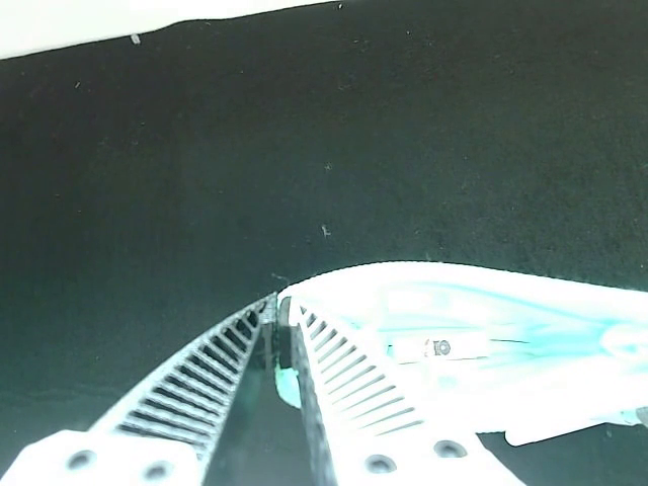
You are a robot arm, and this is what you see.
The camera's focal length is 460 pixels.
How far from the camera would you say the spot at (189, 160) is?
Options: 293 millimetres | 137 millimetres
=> 293 millimetres
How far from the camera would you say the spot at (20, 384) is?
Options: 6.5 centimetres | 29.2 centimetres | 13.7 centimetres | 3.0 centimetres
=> 29.2 centimetres
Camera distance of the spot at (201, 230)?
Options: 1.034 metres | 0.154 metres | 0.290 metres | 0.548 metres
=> 0.290 metres
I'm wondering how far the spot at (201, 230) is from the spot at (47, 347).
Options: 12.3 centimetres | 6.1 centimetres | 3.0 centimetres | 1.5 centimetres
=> 12.3 centimetres
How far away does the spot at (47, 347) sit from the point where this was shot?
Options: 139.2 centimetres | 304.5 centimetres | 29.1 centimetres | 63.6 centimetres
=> 29.1 centimetres
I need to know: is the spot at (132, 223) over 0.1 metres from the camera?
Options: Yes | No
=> Yes
